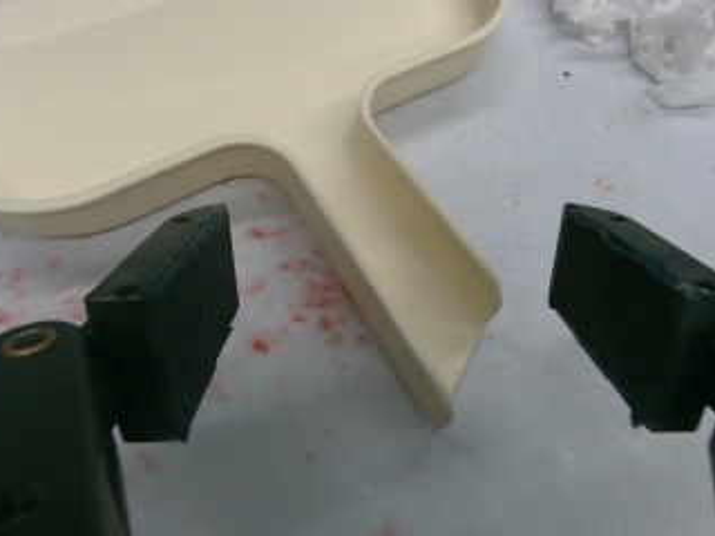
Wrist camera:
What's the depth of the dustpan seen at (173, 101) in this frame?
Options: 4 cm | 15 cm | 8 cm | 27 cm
15 cm

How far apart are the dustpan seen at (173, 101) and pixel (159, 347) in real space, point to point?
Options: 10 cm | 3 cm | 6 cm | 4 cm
10 cm

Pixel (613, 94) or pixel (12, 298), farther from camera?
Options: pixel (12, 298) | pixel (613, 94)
pixel (613, 94)

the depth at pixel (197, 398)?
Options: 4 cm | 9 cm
9 cm

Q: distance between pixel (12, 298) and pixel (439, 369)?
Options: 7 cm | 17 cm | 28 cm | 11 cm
11 cm

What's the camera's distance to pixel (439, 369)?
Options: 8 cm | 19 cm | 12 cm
12 cm

